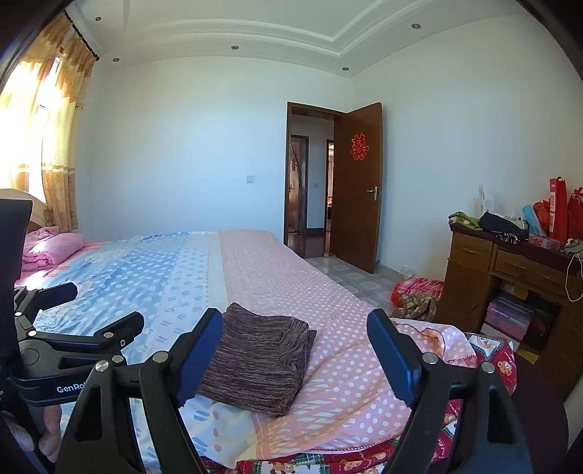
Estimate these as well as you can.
[INFO] Euclidean distance the surface at (117, 168) to the surface at (395, 275): 340 cm
[INFO] range to the surface at (395, 275): 225 cm
[INFO] the surface at (115, 276) range from camera: 73 cm
[INFO] the surface at (261, 129) rearward offset from the surface at (157, 165): 32 cm
[INFO] camera range to the surface at (117, 168): 186 cm
